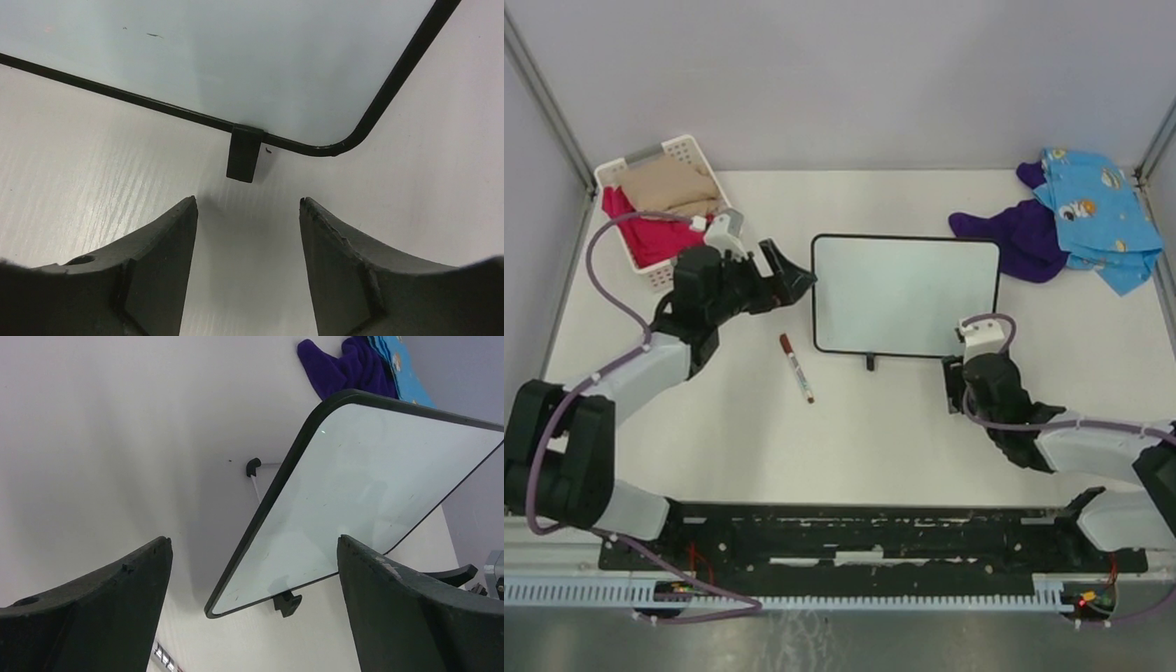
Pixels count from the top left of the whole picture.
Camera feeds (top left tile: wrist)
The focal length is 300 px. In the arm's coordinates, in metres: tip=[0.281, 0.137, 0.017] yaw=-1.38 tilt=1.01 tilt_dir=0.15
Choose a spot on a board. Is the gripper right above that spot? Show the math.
Board: pixel (244, 155)
Going straight down, the gripper lands at: (245, 203)
Offset right in the picture ≈ -0.002 m
Offset up in the picture ≈ 0.022 m
Picture right, in the arm's axes = (cos(yaw), sin(yaw)) = (cos(-1.38), sin(-1.38)) = (0.190, -0.982)
Picture up, in the arm's axes = (-sin(yaw), cos(yaw)) = (0.982, 0.190)
Move = offset right · picture right + offset up · picture up = -0.002 · (0.190, -0.982) + 0.022 · (0.982, 0.190) = (0.021, 0.006) m
New position = tip + move = (0.281, 0.137) + (0.021, 0.006) = (0.302, 0.143) m
Length of the move = √(0.021² + 0.006²) = 0.022 m
Lined up (within 0.02 m)? 0.022 ≥ 0.02, so no
